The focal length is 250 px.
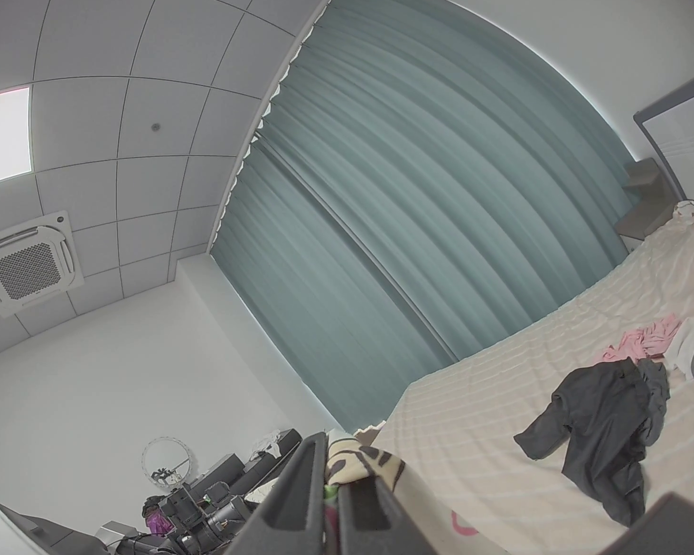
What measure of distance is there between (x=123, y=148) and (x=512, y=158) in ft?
8.33

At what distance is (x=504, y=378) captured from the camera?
0.92 m

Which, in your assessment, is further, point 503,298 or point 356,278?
point 356,278

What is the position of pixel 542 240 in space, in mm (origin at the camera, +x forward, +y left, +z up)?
(1218, -1128, 238)

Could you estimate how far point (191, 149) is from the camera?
1746mm

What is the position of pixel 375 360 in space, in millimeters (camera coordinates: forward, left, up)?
(2028, -251, -707)

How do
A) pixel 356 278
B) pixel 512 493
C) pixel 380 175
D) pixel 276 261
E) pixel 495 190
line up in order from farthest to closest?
pixel 276 261
pixel 356 278
pixel 380 175
pixel 495 190
pixel 512 493

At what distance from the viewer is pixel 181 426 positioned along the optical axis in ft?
6.07

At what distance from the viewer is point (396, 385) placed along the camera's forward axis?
6.486ft

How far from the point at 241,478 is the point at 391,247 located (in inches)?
92.73

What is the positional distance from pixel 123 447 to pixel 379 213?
3090 millimetres

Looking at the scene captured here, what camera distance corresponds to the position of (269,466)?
1845 millimetres

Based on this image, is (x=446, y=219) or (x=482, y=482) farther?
(x=446, y=219)

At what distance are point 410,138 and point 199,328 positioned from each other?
289.9cm

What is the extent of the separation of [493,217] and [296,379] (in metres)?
2.46

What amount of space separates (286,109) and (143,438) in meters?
3.33

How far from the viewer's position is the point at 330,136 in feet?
5.68

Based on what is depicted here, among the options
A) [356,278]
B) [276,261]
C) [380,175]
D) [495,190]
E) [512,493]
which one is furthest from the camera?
[276,261]

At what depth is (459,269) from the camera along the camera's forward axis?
152.0 cm

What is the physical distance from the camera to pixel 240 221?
252.2 cm

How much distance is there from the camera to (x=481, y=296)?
1481 millimetres

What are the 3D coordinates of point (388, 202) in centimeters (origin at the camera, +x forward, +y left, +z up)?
(165.6, -28.6, 50.8)

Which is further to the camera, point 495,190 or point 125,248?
point 125,248
